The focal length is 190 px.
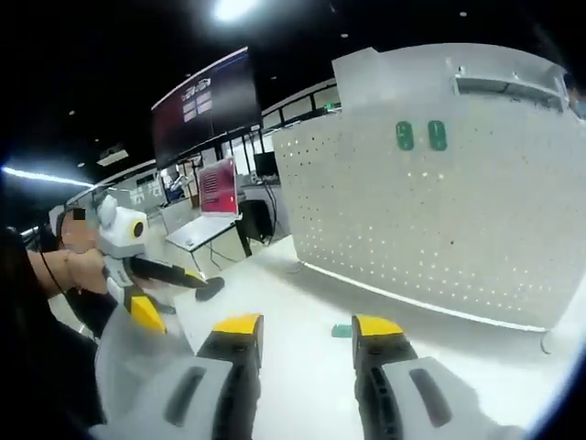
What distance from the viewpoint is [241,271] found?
0.58 metres

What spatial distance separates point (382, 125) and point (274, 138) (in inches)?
10.90

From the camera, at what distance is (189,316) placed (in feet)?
1.29

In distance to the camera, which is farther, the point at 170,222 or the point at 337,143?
the point at 170,222

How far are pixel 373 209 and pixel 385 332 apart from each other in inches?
10.99

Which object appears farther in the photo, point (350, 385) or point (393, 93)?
point (393, 93)

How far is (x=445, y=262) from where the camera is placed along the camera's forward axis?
25.6 centimetres

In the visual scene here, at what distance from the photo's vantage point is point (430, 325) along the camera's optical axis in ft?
0.87

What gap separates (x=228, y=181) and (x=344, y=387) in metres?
0.76

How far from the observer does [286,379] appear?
9.24 inches

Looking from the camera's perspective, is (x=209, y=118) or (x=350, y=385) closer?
(x=350, y=385)

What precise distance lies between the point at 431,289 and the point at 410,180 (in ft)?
0.67

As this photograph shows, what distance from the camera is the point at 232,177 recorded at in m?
0.71

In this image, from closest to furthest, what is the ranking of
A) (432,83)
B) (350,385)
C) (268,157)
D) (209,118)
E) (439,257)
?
(350,385), (439,257), (209,118), (432,83), (268,157)

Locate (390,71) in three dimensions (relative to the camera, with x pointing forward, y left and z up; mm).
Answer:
(1862, -1192, 2126)

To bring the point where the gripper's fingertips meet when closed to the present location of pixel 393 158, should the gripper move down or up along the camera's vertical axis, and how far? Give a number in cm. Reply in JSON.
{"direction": "up", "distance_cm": 15.9}

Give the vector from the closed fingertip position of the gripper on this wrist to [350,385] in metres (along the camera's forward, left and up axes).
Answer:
(0.080, -0.056, -0.182)

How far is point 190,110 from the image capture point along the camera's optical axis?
1.909 feet

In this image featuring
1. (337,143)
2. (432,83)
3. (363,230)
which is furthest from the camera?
(432,83)

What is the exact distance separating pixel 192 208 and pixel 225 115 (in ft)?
14.39

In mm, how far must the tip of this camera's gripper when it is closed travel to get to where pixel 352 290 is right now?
320

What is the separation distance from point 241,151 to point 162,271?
243.65 inches

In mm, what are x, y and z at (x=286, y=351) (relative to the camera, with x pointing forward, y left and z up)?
(291, 33, -224)

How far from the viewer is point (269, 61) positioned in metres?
2.20

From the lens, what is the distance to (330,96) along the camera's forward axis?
3296 mm

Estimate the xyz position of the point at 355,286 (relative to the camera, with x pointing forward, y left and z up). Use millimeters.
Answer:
(427, -119, -143)

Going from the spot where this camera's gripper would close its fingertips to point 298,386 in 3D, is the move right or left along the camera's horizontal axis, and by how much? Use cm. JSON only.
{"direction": "left", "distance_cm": 2.0}
